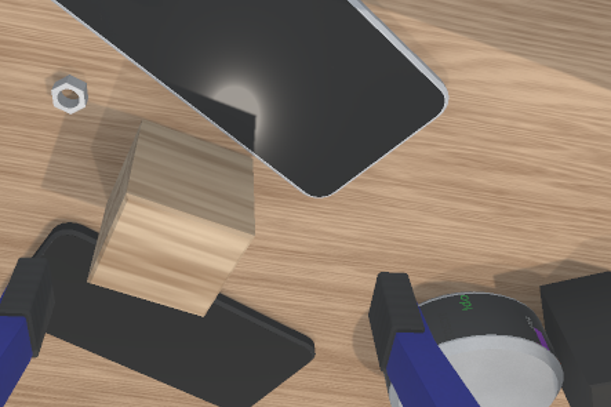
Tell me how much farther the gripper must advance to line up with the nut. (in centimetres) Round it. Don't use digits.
twelve centimetres

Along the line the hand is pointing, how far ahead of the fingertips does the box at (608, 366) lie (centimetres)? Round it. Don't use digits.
eight centimetres

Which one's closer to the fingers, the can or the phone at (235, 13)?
the phone

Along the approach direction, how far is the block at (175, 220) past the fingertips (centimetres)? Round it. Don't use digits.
eight centimetres

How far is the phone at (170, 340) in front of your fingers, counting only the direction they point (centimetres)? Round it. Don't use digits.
twelve centimetres

